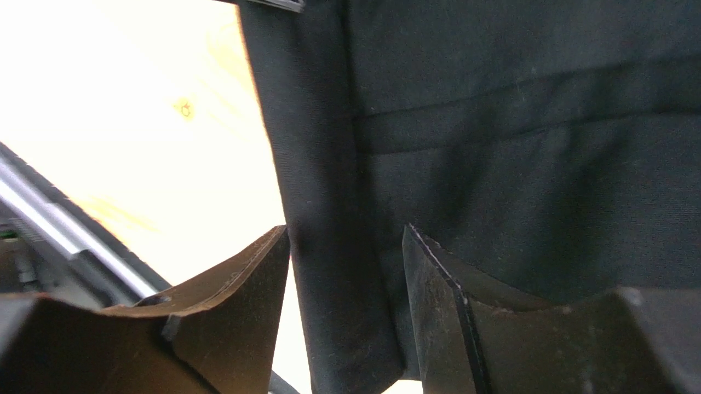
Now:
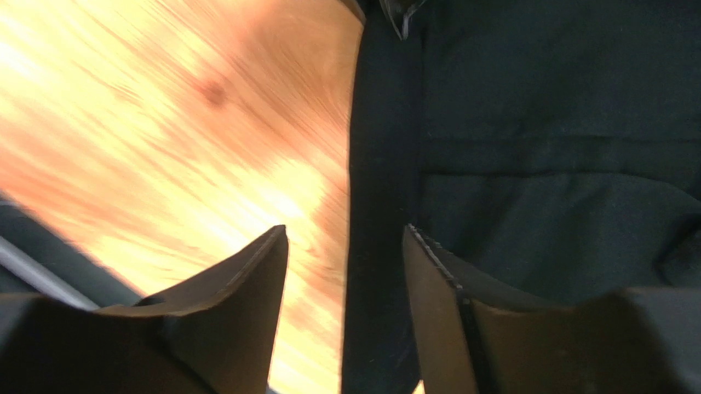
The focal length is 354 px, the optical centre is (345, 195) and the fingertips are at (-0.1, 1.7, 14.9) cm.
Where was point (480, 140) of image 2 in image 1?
[434, 104]
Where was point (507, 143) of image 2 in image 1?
[470, 101]
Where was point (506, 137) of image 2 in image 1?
[468, 93]
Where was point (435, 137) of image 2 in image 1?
[379, 110]
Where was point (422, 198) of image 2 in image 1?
[373, 183]
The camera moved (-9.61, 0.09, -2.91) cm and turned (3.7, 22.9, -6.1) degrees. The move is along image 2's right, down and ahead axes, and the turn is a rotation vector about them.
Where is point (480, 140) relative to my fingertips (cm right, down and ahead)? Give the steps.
In image 1: (434, 104)
Lens distortion: small
Without the rotation = (434, 104) rotated by (-3.7, -22.9, 6.1) degrees = (298, 132)
Shift in x = 298 − 480 = -182 px
Pixels from centre = 298 − 345 = -47 px
Depth = (focal length × move right − pixels from centre × move ahead) ÷ shift = (354 × (-9.61) − (-47) × (-2.91)) ÷ (-182) = (-3401.94 − 136.77) ÷ (-182) = -3538.71 ÷ (-182) = 19.4 cm
Right of the camera = (x − centre x) × depth ÷ focal length = (480 − 345) × 19.4 ÷ 354 = 7.4 cm
Down from the camera = (y − centre y) × depth ÷ focal length = (140 − 195) × 19.4 ÷ 354 = -3.0 cm
Offset = (right, down, depth) − fingertips = (7.4, -3.0, 19.4) − (-0.1, 1.7, 14.9) = (7.5, -4.7, 4.5) cm
Would closing now pinch that exact spot? no
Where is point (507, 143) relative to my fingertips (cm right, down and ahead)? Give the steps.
In image 1: (470, 101)
Lens distortion: small
Without the rotation = (470, 101) rotated by (-3.7, -22.9, 6.1) degrees = (331, 136)
Shift in x = 331 − 507 = -176 px
Pixels from centre = 331 − 345 = -14 px
Depth = (focal length × move right − pixels from centre × move ahead) ÷ shift = (354 × (-9.61) − (-14) × (-2.91)) ÷ (-176) = (-3401.94 − 40.74) ÷ (-176) = -3442.68 ÷ (-176) = 19.6 cm
Right of the camera = (x − centre x) × depth ÷ focal length = (507 − 345) × 19.6 ÷ 354 = 9.0 cm
Down from the camera = (y − centre y) × depth ÷ focal length = (143 − 195) × 19.6 ÷ 354 = -2.9 cm
Offset = (right, down, depth) − fingertips = (9.0, -2.9, 19.6) − (-0.1, 1.7, 14.9) = (9.1, -4.6, 4.7) cm
Would closing now pinch that exact spot? no
